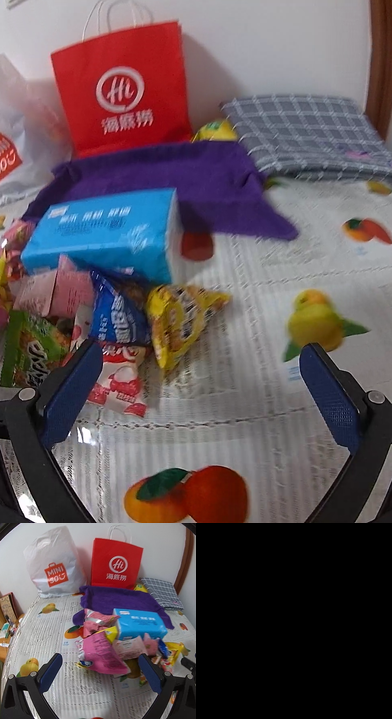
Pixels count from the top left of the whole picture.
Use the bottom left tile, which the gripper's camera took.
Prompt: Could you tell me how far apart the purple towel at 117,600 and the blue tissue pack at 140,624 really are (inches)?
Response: Around 8.5 in.

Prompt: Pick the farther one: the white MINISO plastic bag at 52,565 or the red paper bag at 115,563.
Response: The red paper bag.

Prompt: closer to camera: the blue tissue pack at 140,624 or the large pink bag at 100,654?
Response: The large pink bag.

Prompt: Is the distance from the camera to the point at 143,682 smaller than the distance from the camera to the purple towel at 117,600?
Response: Yes.

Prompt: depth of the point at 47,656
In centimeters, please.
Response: Around 19.0 cm.

